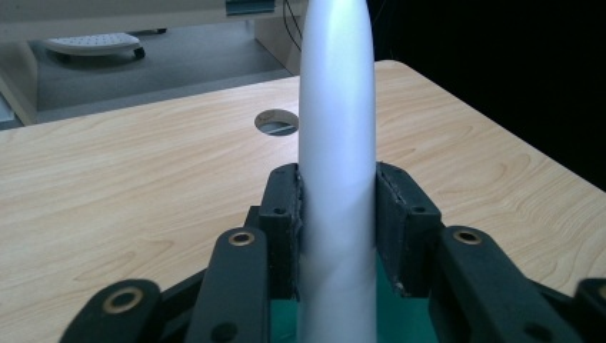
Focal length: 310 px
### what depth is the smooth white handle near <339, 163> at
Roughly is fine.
91 mm.

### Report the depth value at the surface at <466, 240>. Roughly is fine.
71 mm.

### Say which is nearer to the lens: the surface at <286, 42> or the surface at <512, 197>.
The surface at <512, 197>.

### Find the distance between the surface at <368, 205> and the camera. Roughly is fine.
93 mm.

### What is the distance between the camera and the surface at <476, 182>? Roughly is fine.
299 mm.

